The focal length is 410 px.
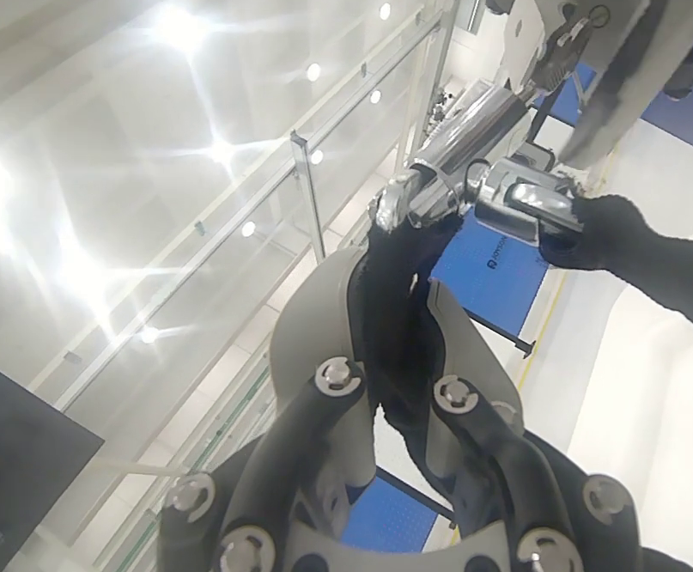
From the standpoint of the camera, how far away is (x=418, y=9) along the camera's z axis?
5069 millimetres

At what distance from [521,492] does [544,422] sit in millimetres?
2660

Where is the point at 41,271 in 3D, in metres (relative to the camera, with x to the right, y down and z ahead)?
(-2.456, -0.113, 3.549)

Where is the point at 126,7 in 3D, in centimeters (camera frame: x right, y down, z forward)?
(-165.2, -208.8, 320.3)

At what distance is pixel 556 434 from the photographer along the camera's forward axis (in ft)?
6.911

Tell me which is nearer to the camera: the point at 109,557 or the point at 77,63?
the point at 77,63

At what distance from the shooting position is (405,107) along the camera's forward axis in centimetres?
598.2

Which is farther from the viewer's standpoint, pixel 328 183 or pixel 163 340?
pixel 328 183

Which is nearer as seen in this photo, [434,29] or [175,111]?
[175,111]

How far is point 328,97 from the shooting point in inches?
183.98

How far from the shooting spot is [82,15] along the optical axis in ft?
9.937

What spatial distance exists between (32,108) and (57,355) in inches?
76.62

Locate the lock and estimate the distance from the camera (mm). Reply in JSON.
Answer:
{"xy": [460, 138], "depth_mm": 103}

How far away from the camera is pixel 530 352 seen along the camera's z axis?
329.1cm

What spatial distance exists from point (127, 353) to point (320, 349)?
4611 mm

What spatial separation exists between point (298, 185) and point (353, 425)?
196.67 inches

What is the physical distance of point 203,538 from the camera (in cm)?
6.8

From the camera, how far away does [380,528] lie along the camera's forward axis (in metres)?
2.811
